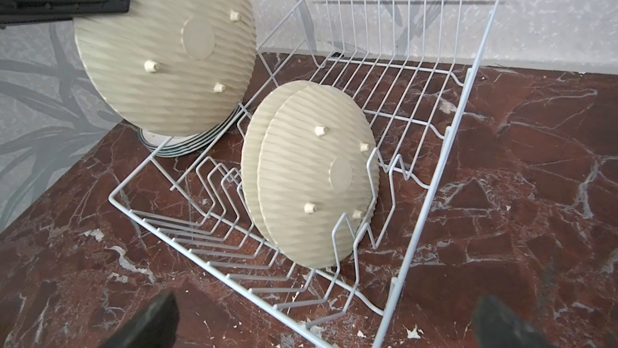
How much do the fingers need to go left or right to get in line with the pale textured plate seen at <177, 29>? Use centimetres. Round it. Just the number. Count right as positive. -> -13
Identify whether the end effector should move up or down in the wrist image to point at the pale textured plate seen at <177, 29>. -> up
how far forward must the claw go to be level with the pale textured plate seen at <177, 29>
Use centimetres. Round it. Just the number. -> 21
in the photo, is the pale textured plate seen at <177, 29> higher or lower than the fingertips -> higher
